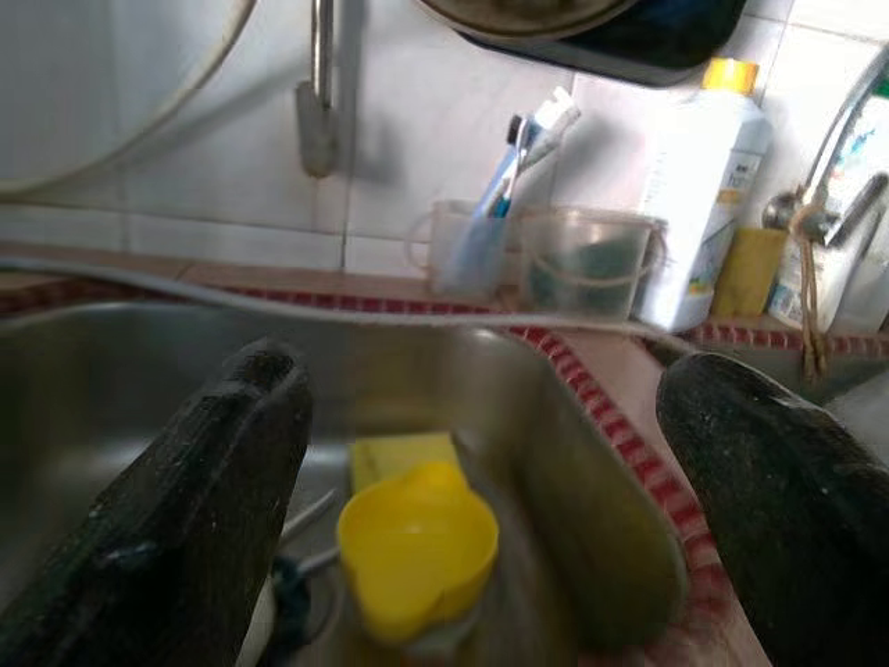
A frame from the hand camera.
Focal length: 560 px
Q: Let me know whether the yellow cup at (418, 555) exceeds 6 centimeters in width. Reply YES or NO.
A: YES
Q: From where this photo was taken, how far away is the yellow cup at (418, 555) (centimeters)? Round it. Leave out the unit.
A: 36
